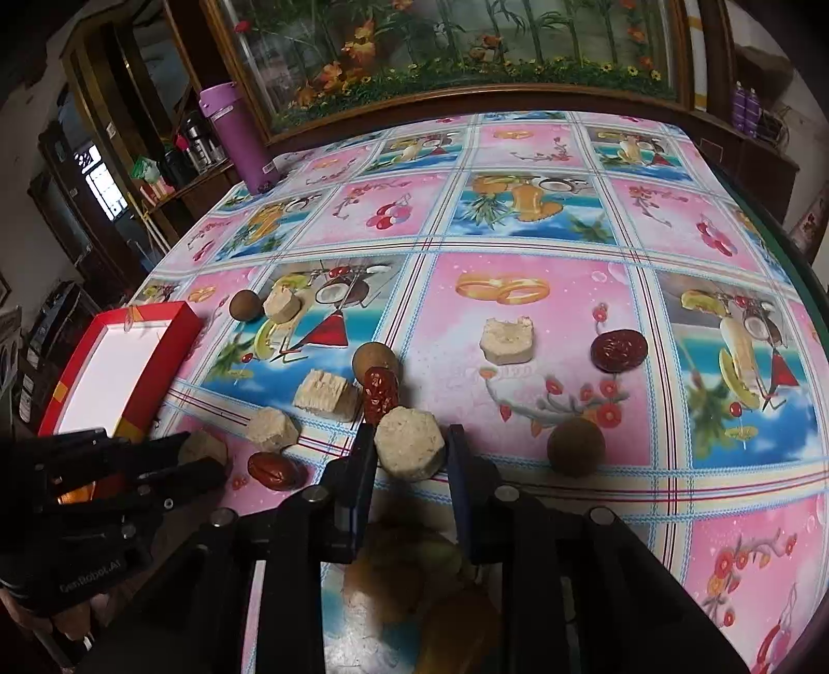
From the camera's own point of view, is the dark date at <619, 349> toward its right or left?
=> Right.
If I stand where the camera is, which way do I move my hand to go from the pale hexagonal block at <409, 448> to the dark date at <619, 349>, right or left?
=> Right.
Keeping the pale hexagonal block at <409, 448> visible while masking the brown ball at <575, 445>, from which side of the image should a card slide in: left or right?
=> Right.
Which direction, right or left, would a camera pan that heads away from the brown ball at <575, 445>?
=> Left.
